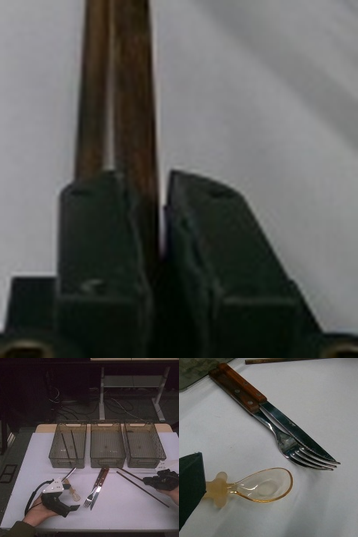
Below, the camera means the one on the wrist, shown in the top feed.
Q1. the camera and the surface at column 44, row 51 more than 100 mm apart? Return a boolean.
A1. true

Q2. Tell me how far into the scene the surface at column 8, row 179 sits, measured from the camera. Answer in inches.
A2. Somewhere near 6.2 in.

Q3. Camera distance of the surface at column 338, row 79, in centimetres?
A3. It's 17.5 cm away.

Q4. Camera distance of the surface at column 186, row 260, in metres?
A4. I'd say 0.086 m.

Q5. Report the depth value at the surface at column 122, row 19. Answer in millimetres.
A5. 110 mm.

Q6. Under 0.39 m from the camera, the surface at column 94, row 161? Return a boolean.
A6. true

